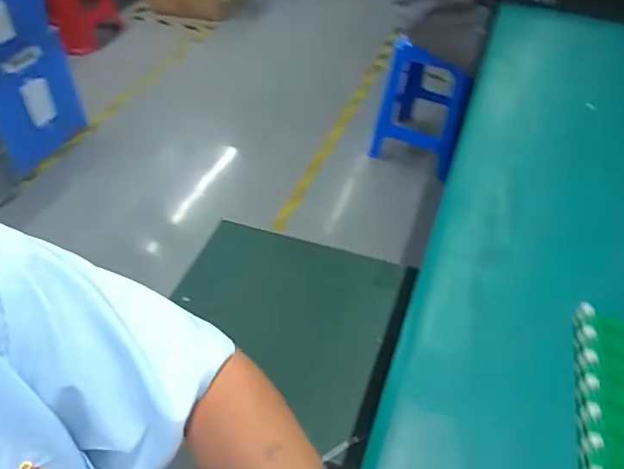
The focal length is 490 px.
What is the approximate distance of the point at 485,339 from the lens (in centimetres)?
47.2

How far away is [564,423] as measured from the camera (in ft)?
1.290

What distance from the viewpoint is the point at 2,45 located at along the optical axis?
1573 mm

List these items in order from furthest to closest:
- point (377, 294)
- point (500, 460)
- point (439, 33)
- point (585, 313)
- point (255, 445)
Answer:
1. point (439, 33)
2. point (377, 294)
3. point (585, 313)
4. point (500, 460)
5. point (255, 445)

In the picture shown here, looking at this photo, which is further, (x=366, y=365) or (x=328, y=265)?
(x=328, y=265)

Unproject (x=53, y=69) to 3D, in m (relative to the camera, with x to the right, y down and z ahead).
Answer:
(-0.846, -0.529, 1.731)

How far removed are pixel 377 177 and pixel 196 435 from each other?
63.70 inches

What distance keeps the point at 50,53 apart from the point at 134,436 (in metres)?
1.726

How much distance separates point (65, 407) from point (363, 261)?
0.681 meters

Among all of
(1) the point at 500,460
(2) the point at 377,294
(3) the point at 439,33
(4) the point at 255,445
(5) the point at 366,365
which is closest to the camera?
(4) the point at 255,445

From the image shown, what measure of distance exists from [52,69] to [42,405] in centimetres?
175.3

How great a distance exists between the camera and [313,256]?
3.018 feet

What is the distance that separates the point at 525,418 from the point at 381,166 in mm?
1527

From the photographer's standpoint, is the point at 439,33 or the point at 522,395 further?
the point at 439,33

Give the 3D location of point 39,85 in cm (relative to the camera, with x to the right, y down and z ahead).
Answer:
(-89.0, -47.4, 171.9)

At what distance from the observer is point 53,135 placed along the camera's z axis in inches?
71.19

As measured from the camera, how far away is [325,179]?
1.949 metres

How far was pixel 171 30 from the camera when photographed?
8.525ft

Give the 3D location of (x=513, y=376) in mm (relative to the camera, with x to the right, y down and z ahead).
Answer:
(188, 133, 439)

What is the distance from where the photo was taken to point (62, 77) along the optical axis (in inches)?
69.17

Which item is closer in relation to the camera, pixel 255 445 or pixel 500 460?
pixel 255 445

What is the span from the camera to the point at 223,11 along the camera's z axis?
249.4 cm

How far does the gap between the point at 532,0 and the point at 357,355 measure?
31.15 inches
